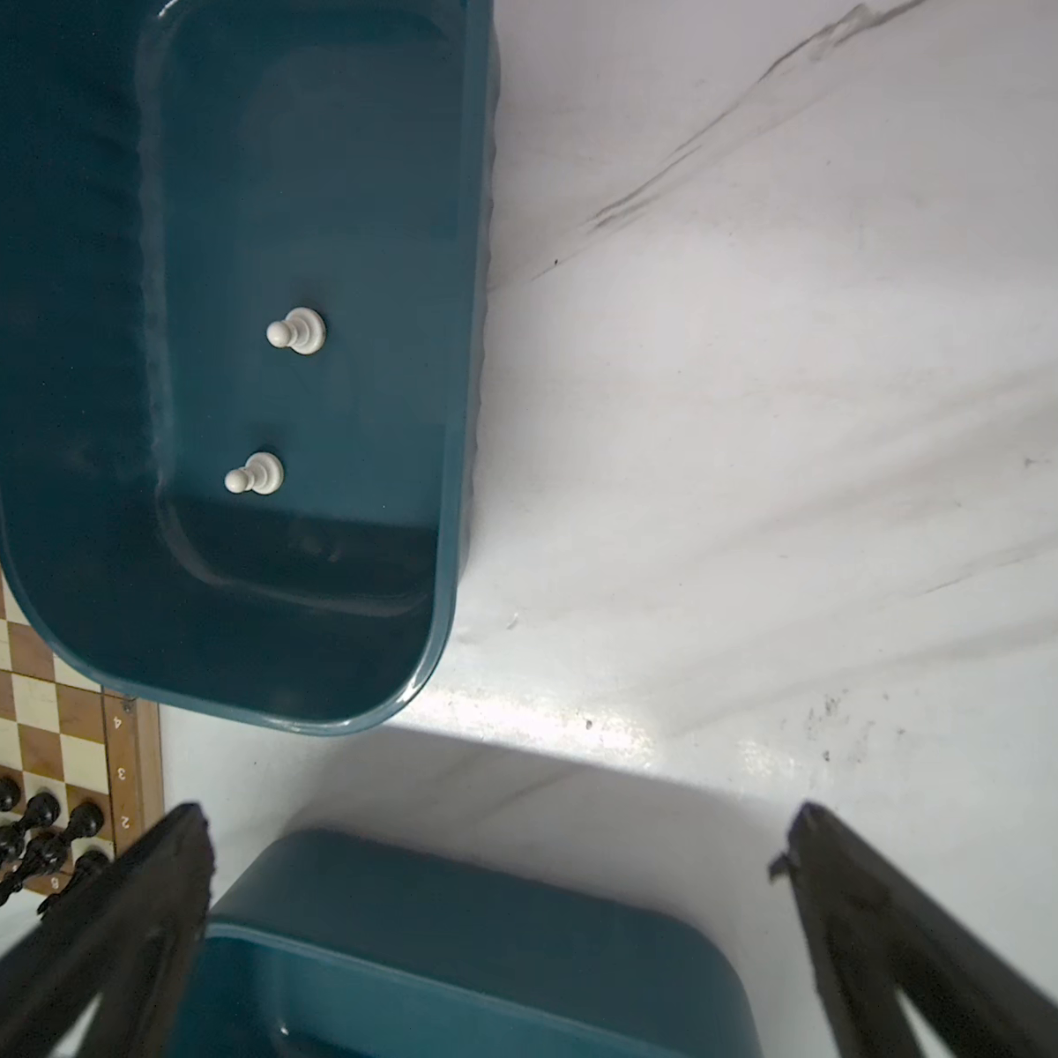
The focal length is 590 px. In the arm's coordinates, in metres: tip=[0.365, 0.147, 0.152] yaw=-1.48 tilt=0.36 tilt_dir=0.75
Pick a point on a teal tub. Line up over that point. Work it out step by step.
Teal tub: pixel (219, 163)
Spot straight below the gripper: (569, 573)
Gap right in the image ≈ -0.134 m
Gap up in the image ≈ 0.144 m
Image right, in the arm's axes = (cos(yaw), sin(yaw)) = (cos(-1.48), sin(-1.48)) = (0.091, -0.996)
Image up, in the arm's axes = (-sin(yaw), cos(yaw)) = (0.996, 0.091)
Move = gap right · image right + gap up · image up = -0.134 · (0.091, -0.996) + 0.144 · (0.996, 0.091) = (0.131, 0.147) m
Target = tip + move = (0.365, 0.147) + (0.131, 0.147) = (0.496, 0.294) m
Length of the move = √(0.131² + 0.147²) = 0.197 m
Lined up to begin with (within 0.02 m)? 0.197 ≥ 0.02, so no
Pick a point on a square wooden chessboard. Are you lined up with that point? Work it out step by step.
Square wooden chessboard: pixel (13, 714)
Spot straight below the gripper: (569, 573)
Gap right in the image ≈ -0.266 m
Gap up in the image ≈ -0.081 m
Image right, in the arm's axes = (cos(yaw), sin(yaw)) = (cos(-1.48), sin(-1.48)) = (0.091, -0.996)
Image up, in the arm's axes = (-sin(yaw), cos(yaw)) = (0.996, 0.091)
Move = gap right · image right + gap up · image up = -0.266 · (0.091, -0.996) + (-0.081) · (0.996, 0.091) = (-0.105, 0.258) m
Target = tip + move = (0.365, 0.147) + (-0.105, 0.258) = (0.260, 0.405) m
Length of the move = √((-0.105)² + 0.258²) = 0.279 m
Lined up (within 0.02 m)? 0.279 ≥ 0.02, so no
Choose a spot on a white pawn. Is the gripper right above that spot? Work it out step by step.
White pawn: pixel (260, 475)
Spot straight below the gripper: (569, 573)
Gap right in the image ≈ -0.125 m
Gap up in the image ≈ 0.032 m
Image right, in the arm's axes = (cos(yaw), sin(yaw)) = (cos(-1.48), sin(-1.48)) = (0.091, -0.996)
Image up, in the arm's axes = (-sin(yaw), cos(yaw)) = (0.996, 0.091)
Move = gap right · image right + gap up · image up = -0.125 · (0.091, -0.996) + 0.032 · (0.996, 0.091) = (0.020, 0.127) m
Target = tip + move = (0.365, 0.147) + (0.020, 0.127) = (0.385, 0.274) m
Length of the move = √(0.020² + 0.127²) = 0.129 m
Lined up (within 0.02 m)? 0.129 ≥ 0.02, so no
